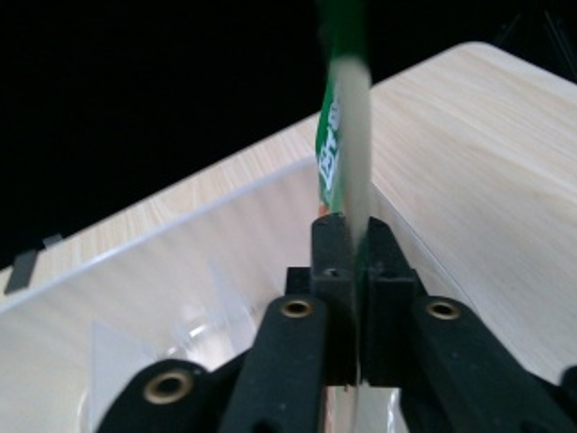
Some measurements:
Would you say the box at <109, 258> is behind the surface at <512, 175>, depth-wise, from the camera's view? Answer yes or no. no
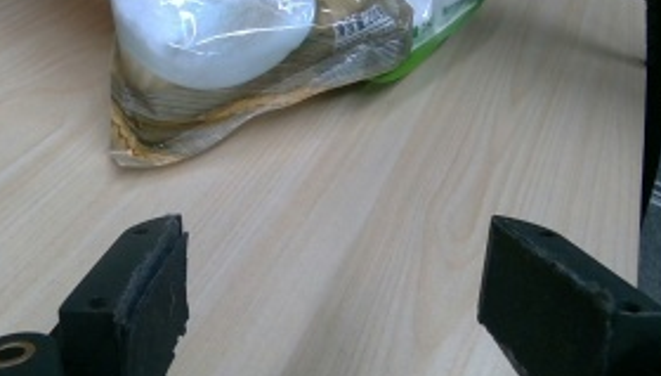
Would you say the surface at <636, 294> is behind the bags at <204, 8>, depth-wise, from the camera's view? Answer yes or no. no
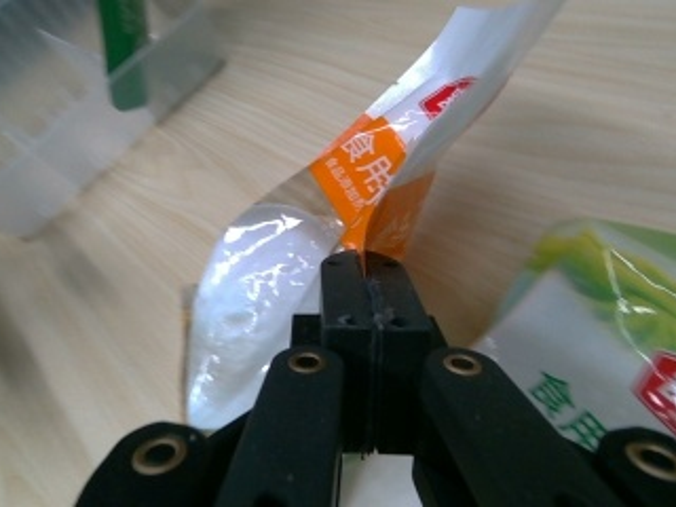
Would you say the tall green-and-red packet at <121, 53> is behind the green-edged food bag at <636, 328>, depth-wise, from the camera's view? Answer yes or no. yes
